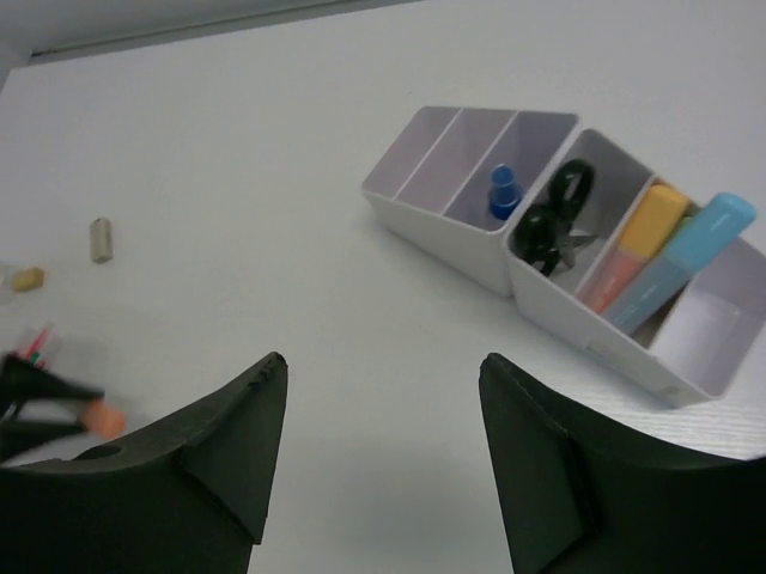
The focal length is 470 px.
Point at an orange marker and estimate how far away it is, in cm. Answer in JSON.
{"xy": [658, 214], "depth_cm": 27.6}
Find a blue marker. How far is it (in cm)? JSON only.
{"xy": [724, 218], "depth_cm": 24.8}
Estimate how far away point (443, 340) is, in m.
0.399
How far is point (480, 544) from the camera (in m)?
0.342
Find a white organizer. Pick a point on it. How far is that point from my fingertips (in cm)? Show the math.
Where the fingertips would meet: pixel (382, 364), depth ≈ 14.9 cm
White organizer: pixel (426, 190), depth ≈ 38.2 cm
Forward = object depth - fingertip depth = 38.2 - 14.9 = 23.3 cm
Right of the fingertips ≈ 3.3 cm
Down from the fingertips ≈ -10.4 cm
Straight-line distance = sqrt(forward^2 + right^2 + down^2) = sqrt(23.3^2 + 3.3^2 + (-10.4)^2) = 25.7 cm
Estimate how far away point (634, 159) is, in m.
0.281
